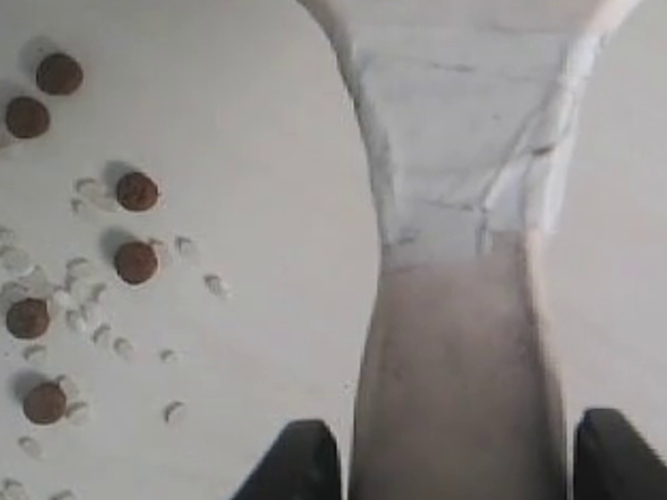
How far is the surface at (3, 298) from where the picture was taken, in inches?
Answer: around 8 in
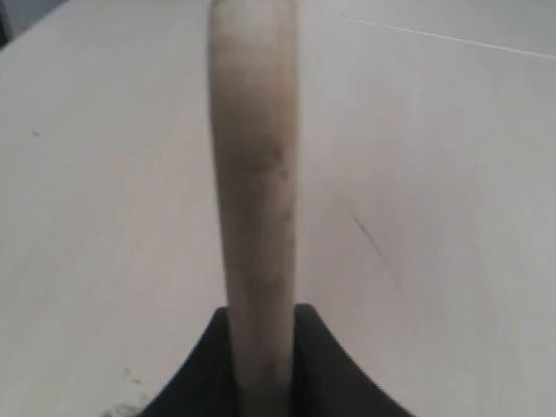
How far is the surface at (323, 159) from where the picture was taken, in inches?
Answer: around 16 in
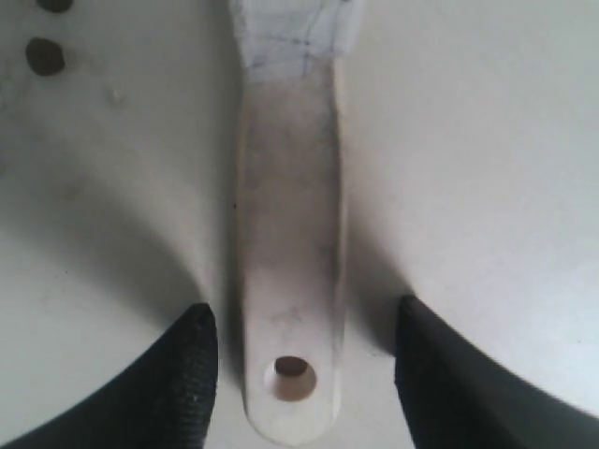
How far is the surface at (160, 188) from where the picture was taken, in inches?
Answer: around 4 in
